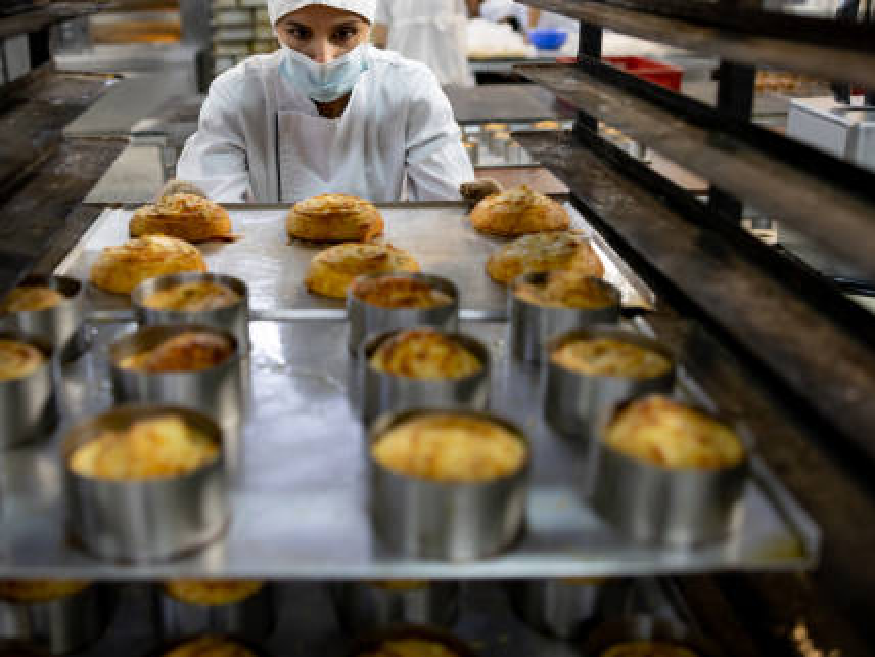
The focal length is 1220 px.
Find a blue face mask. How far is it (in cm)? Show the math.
Pixel: (324, 74)
Edges: (283, 74), (364, 70)
Span in pixels = sqrt((364 - 283)^2 + (74 - 70)^2) = 81 px
Real span ≈ 11.3 cm
Distance = focal length * real span / span in pixels = 1220 * 11.3 / 81 = 170.2 cm
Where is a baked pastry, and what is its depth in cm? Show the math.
Pixel: (450, 449)
Edges: (373, 447), (528, 453)
Span in pixels = sqrt((528 - 373)^2 + (453 - 447)^2) = 155 px
Real span ≈ 10.5 cm
Distance = focal length * real span / span in pixels = 1220 * 10.5 / 155 = 82.6 cm
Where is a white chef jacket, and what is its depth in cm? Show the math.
Pixel: (324, 148)
Edges: (191, 138), (458, 136)
Span in pixels = sqrt((458 - 191)^2 + (138 - 136)^2) = 267 px
Real span ≈ 38.7 cm
Distance = focal length * real span / span in pixels = 1220 * 38.7 / 267 = 176.8 cm
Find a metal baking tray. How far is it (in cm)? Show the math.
Pixel: (293, 256)
Edges: (60, 265), (620, 260)
Span in pixels = sqrt((620 - 60)^2 + (265 - 260)^2) = 560 px
Real span ≈ 61.6 cm
Distance = focal length * real span / span in pixels = 1220 * 61.6 / 560 = 134.2 cm
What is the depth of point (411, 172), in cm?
176.8
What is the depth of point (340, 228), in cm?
136.4
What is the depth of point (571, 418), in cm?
90.3
